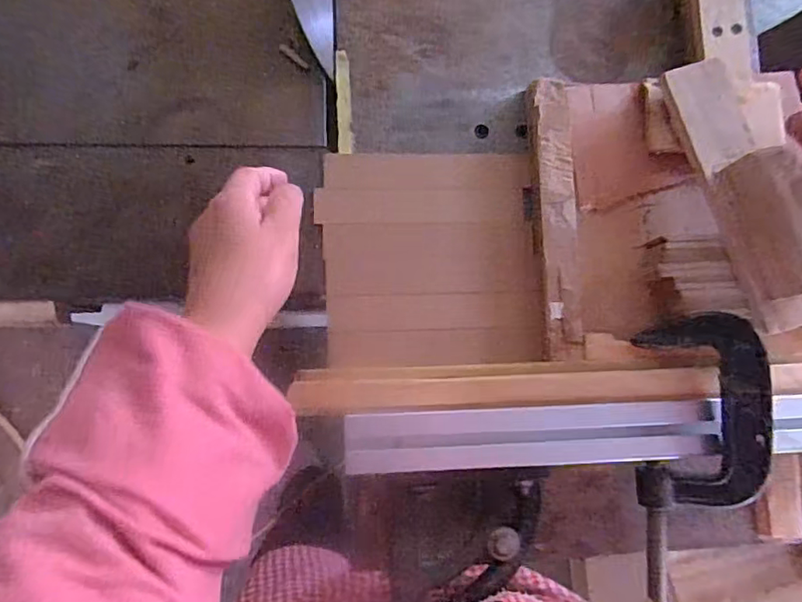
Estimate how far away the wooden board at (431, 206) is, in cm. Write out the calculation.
Opposite edges: (314, 206), (522, 206)
True size ≈ 16.1 cm
Apparent size = 522 − 314 = 208 px
Focal length ≈ 570 px
Distance from the camera = focal length × true size / apparent size = 570 × 16.1 / 208 = 44.1 cm
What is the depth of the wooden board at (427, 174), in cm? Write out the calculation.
Opposite edges: (323, 171), (531, 171)
True size ≈ 16.3 cm
Apparent size = 531 − 323 = 208 px
Distance from the camera = focal length × true size / apparent size = 570 × 16.3 / 208 = 44.7 cm
